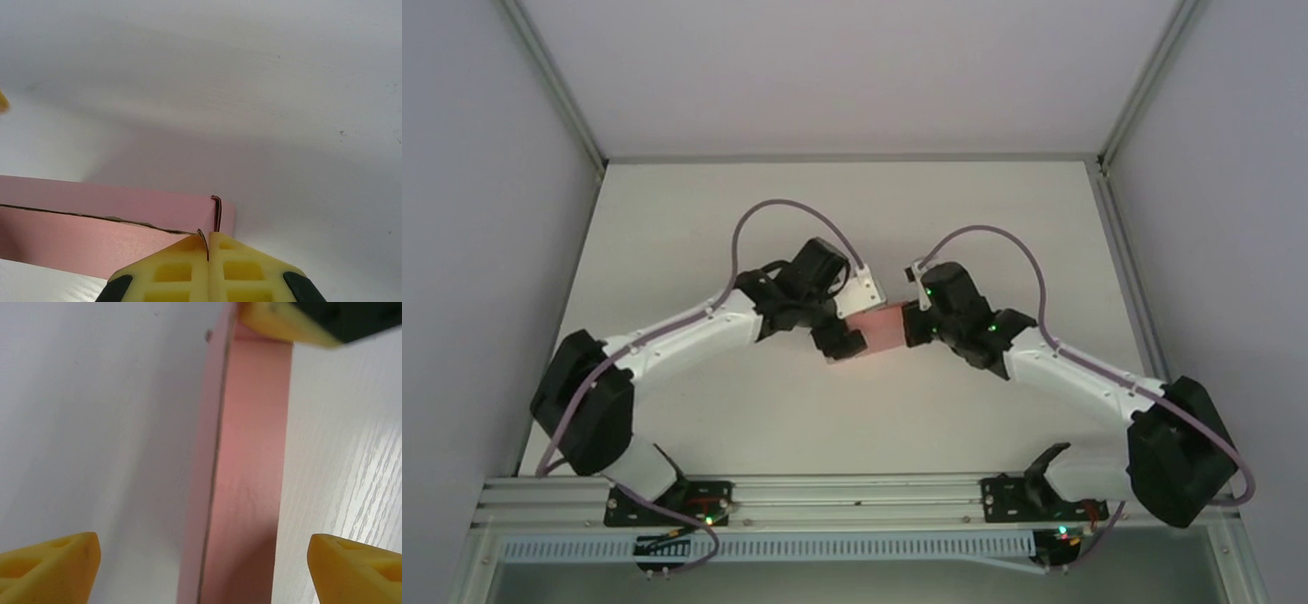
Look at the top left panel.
The camera depth at the spot at pixel (120, 49) is 27.7 cm.
The camera depth at the spot at pixel (392, 15) is 23.3 cm.
The camera depth at the spot at pixel (105, 291) is 5.8 cm.
